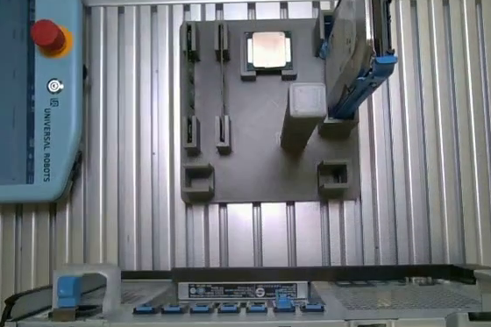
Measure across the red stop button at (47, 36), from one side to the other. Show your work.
True size ≈ 2.9 cm
Edge pixels: (38, 46), (58, 26)
Apparent size = sqrt((58 - 38)^2 + (46 - 26)^2) = 28 px
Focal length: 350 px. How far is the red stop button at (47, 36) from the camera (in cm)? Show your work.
Depth = focal length * true size / apparent size = 350 * 2.9 / 28 = 36.2 cm
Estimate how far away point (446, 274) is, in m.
0.38
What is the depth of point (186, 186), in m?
0.37
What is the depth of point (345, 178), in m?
0.37
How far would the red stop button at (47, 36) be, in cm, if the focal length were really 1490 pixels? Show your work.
Depth = focal length * true size / apparent size = 1490 * 2.9 / 28 = 154.3 cm
